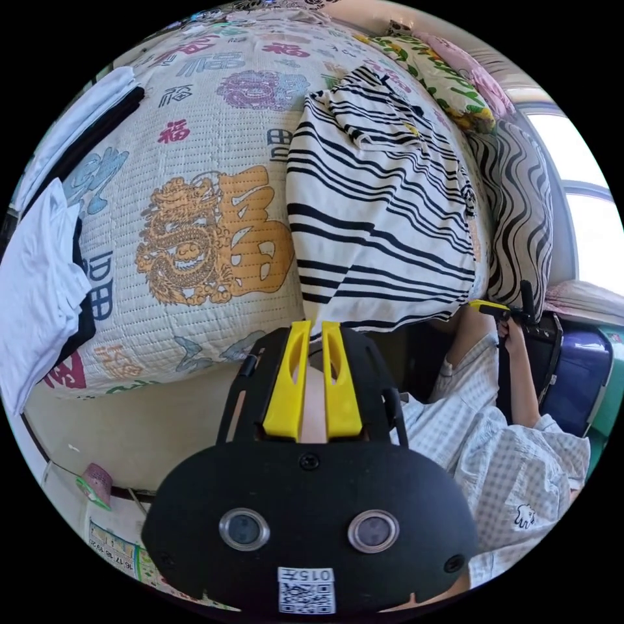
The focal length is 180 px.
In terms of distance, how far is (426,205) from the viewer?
0.31 m

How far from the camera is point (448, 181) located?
333mm

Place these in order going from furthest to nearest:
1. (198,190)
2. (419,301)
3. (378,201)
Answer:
(419,301) > (378,201) > (198,190)

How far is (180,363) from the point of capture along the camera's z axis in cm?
22.6

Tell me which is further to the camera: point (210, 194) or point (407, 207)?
point (407, 207)

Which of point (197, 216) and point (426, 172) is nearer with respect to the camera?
point (197, 216)

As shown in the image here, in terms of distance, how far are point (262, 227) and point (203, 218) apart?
0.08 metres

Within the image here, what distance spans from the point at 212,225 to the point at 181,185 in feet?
0.27

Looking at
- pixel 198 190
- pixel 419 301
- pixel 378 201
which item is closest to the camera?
pixel 198 190

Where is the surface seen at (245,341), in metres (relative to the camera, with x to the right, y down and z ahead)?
(-0.102, 0.033, 0.251)

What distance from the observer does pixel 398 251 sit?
0.947 ft

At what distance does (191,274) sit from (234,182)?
13.8cm

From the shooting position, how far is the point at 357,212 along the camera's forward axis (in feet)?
0.79

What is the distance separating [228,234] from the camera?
20.2 centimetres

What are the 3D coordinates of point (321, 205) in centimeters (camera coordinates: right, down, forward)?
(0.8, -15.1, 21.5)

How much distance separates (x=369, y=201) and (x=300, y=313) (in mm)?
207

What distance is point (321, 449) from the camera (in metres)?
0.05

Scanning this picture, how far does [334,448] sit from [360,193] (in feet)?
1.02

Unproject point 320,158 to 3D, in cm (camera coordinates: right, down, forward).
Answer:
(0.6, -23.0, 20.1)

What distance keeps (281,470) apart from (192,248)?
244 millimetres

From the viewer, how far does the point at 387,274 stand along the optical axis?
0.941 feet

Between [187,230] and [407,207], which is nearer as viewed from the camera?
[187,230]

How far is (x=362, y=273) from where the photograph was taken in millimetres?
266
